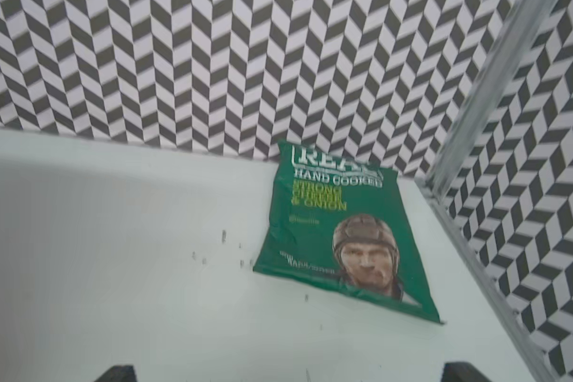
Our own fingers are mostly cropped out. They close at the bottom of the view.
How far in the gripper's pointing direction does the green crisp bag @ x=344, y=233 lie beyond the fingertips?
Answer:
244 mm
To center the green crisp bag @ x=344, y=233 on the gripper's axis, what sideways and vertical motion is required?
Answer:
87 mm right / 120 mm down
